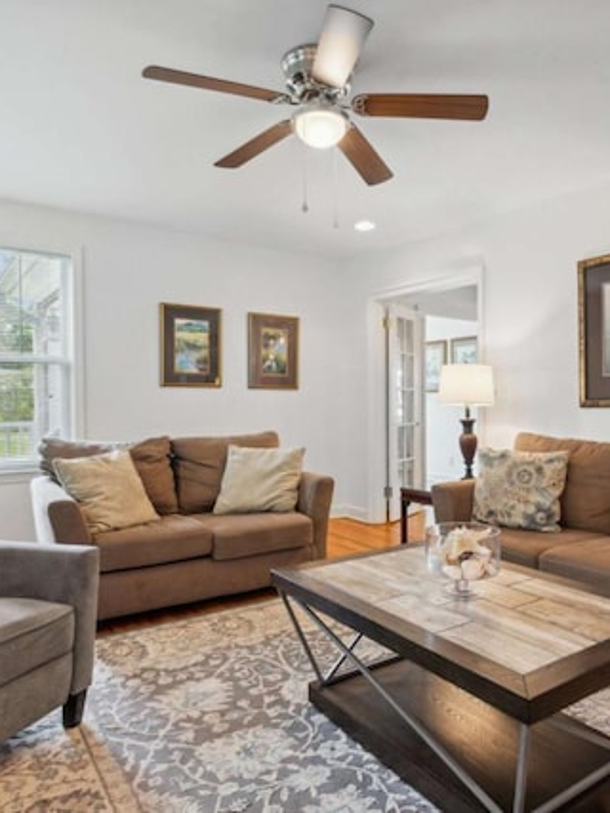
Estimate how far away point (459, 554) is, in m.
1.824
